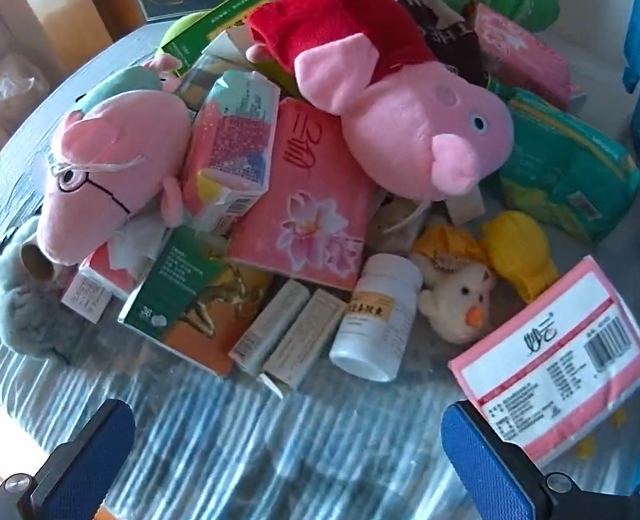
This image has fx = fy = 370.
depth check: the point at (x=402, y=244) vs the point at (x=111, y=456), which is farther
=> the point at (x=402, y=244)
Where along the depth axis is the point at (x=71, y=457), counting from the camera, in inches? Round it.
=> 3 in
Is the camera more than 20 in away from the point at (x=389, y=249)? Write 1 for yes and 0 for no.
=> 0
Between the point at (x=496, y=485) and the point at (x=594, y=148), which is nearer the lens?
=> the point at (x=496, y=485)
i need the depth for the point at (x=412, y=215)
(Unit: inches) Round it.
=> 11 in
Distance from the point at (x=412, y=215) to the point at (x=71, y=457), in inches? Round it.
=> 10 in
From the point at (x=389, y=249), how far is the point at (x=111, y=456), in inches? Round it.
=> 9 in
